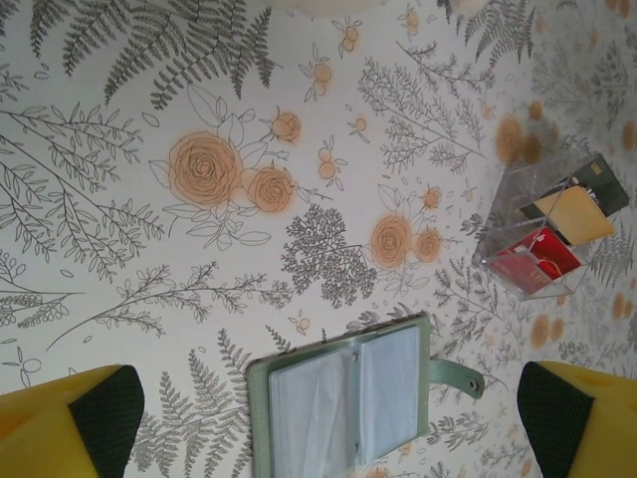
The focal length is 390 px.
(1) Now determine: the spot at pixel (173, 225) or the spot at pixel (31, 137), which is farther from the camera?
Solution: The spot at pixel (173, 225), by depth.
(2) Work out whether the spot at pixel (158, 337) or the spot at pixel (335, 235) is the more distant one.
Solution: Looks like the spot at pixel (335, 235).
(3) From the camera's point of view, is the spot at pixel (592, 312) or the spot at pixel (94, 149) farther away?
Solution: I think the spot at pixel (592, 312).
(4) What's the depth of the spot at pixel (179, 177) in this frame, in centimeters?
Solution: Maybe 20.4 centimeters.
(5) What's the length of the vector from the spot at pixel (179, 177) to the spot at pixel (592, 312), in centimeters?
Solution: Close to 54.4 centimeters.
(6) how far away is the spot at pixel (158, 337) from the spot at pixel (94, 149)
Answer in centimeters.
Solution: Roughly 10.0 centimeters.
